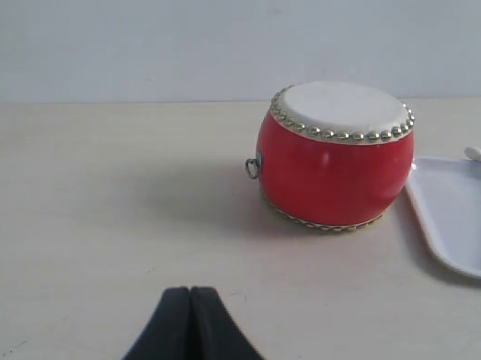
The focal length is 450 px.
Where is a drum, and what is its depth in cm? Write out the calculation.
Pixel: (330, 165)
Edges: (262, 124), (404, 183)
Size in the image = sqrt((404 - 262)^2 + (183 - 124)^2) = 154 px
Actual size ≈ 13.4 cm
Depth = focal length * actual size / size in the image = 450 * 13.4 / 154 = 39.2 cm
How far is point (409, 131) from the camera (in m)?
0.384
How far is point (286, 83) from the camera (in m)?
0.649
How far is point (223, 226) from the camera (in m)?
0.424
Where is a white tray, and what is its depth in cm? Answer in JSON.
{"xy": [442, 187], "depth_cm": 47.3}
